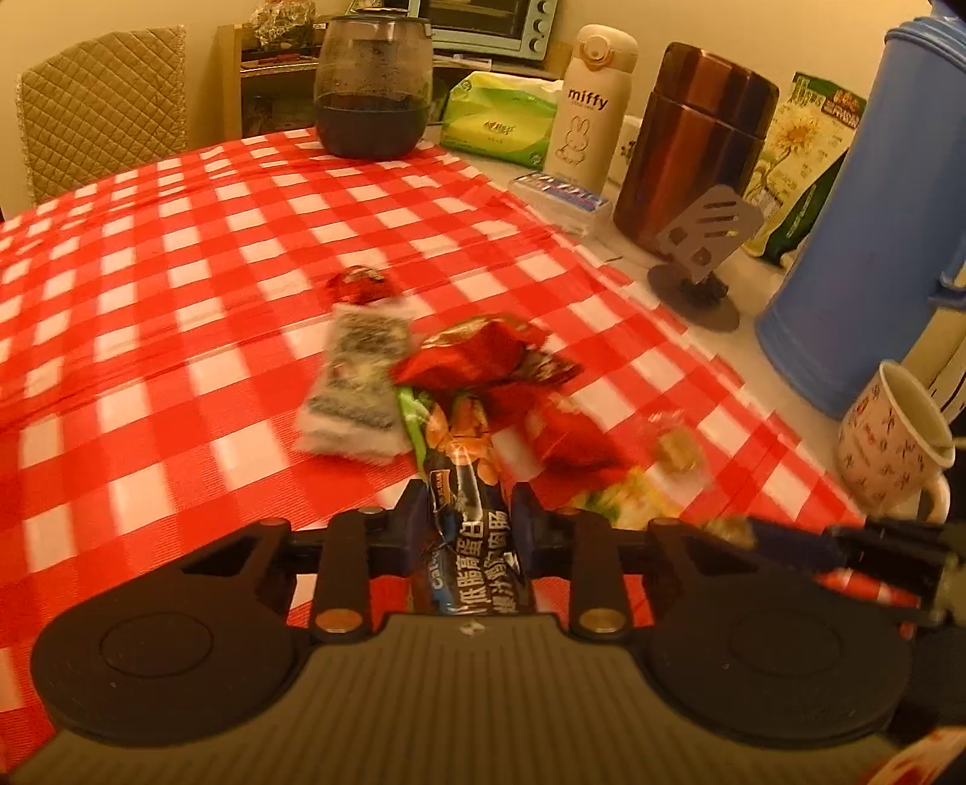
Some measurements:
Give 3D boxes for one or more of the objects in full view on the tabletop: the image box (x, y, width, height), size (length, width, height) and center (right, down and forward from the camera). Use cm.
red candy wrapper: [523, 392, 98, 78]; [4.2, 2.4, 2.8]; [3.5, 2.6, 19.1] cm
clear tea bag packet: [295, 304, 116, 159]; [7.7, 4.6, 2.1]; [-5.4, -0.4, 20.1] cm
red candy wrapper: [392, 315, 157, 76]; [6.5, 2.4, 4.6]; [-0.7, -0.8, 19.9] cm

